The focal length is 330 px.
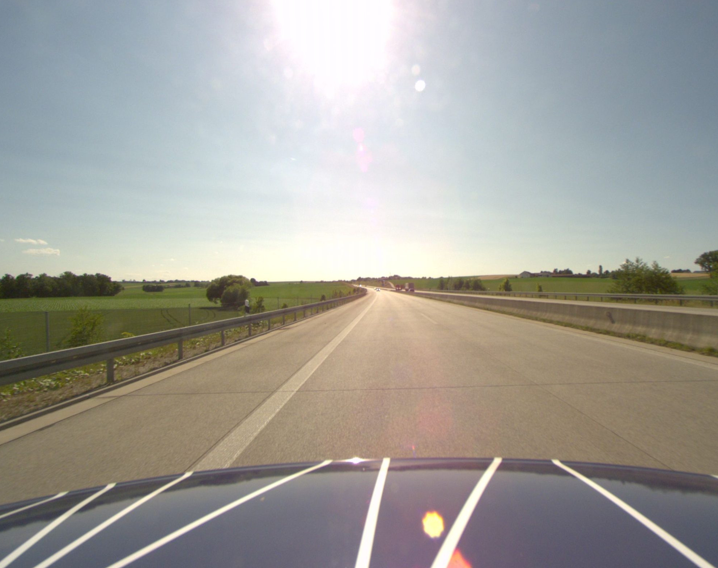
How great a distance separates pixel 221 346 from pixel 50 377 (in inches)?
195

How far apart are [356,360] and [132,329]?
64770mm

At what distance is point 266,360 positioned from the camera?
8339mm

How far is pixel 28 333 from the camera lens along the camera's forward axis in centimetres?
5665

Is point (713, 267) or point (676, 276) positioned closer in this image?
point (713, 267)

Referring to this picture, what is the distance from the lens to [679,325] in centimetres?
711

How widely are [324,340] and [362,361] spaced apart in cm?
364

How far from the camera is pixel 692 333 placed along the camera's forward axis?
672 centimetres

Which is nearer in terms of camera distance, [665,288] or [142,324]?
[665,288]

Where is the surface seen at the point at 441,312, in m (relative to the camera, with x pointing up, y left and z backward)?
(-1.90, -5.55, -21.44)

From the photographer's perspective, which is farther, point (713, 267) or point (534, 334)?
point (713, 267)

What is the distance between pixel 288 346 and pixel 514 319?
11.1 metres

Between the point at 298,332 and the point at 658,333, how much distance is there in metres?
11.8

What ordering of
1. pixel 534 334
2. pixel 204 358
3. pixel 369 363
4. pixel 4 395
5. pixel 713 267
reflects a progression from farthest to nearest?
pixel 713 267 > pixel 534 334 > pixel 204 358 > pixel 369 363 > pixel 4 395

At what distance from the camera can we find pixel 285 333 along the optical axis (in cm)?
1362

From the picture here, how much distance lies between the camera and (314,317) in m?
21.3

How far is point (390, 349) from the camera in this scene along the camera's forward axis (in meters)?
8.97

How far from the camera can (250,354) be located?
9.29 m

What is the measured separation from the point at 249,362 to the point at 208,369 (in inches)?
35.2

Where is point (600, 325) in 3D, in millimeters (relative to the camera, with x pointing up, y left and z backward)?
(-1337, -7772, -9906)

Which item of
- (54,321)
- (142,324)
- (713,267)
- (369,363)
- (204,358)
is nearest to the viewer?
(369,363)

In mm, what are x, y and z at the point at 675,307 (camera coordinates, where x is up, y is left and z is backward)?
(-1541, -20559, -19580)

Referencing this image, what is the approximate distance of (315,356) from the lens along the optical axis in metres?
8.59
